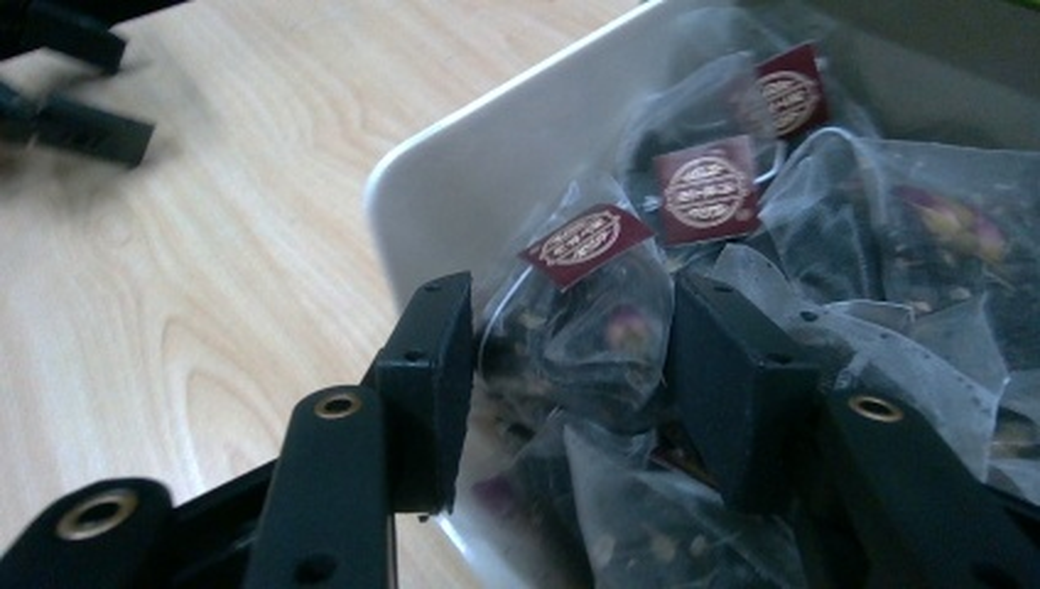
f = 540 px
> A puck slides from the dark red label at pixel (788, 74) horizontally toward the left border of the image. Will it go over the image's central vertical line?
yes
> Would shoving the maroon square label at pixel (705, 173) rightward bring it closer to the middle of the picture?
no
